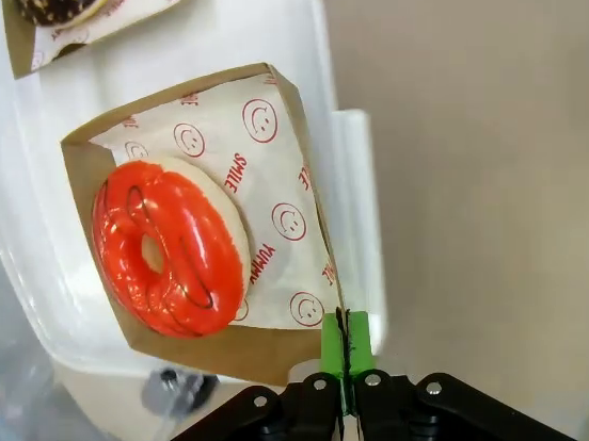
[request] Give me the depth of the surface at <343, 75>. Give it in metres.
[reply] 0.212 m.
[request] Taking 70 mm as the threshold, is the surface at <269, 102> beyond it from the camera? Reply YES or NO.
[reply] YES.
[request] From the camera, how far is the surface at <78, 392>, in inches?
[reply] 13.6 in.
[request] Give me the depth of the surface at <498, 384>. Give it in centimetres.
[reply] 28.9 cm.
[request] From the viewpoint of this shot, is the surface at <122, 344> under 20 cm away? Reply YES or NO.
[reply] NO.
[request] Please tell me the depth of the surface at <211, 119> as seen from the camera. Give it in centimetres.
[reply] 15.6 cm.
